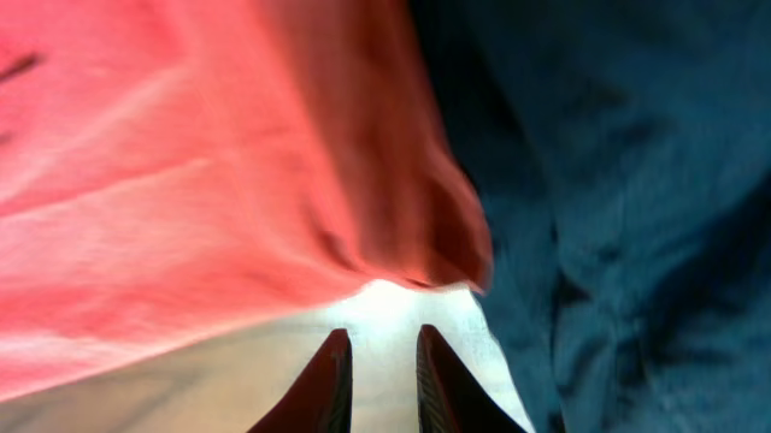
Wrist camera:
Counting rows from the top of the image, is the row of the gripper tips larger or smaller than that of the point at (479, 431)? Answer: Smaller
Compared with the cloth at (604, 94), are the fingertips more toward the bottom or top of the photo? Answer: Bottom
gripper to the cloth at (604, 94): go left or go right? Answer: Right
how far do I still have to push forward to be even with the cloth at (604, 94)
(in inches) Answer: Around 1.4 in
